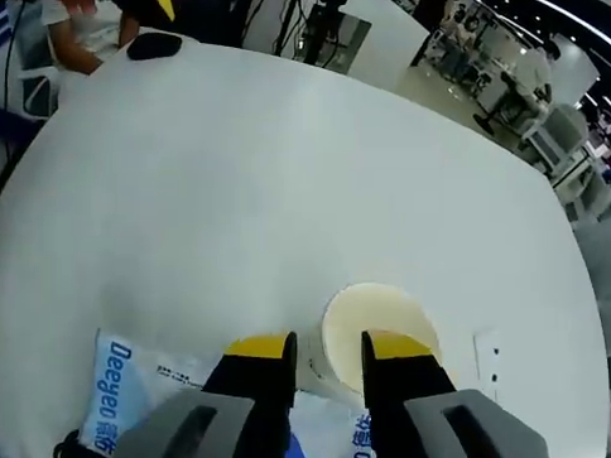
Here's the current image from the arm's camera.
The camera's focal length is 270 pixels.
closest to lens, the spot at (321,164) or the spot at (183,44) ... The spot at (321,164).
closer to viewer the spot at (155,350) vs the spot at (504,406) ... The spot at (155,350).
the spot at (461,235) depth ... 0.331 meters.
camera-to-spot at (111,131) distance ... 0.243 meters.
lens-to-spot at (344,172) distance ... 0.318 meters.
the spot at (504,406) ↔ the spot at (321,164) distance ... 0.395 meters.
